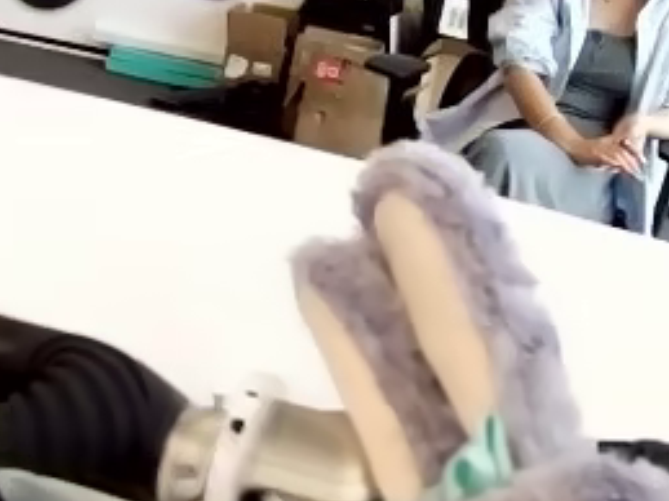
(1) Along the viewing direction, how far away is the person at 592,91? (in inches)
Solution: Approximately 72.6 in
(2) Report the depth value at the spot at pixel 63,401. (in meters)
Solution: Approximately 0.329 m
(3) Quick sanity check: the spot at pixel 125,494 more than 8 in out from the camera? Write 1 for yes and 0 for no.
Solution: 1
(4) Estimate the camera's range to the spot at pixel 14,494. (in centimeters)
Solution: Approximately 40.7 cm
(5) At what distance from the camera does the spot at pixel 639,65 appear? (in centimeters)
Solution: Approximately 180.9 cm
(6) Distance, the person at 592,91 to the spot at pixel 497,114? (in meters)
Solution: Approximately 0.194 m
